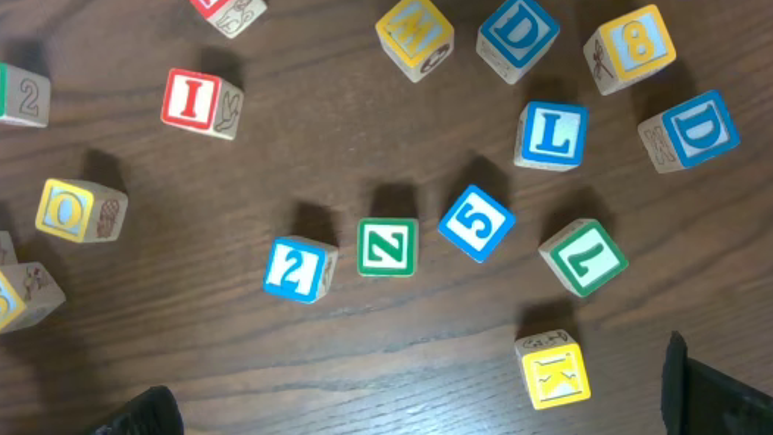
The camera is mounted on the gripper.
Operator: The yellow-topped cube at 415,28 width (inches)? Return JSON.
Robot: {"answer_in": 1.3}
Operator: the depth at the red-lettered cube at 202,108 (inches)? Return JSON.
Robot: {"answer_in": 10.1}
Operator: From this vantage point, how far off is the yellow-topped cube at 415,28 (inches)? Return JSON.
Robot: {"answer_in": 9.7}
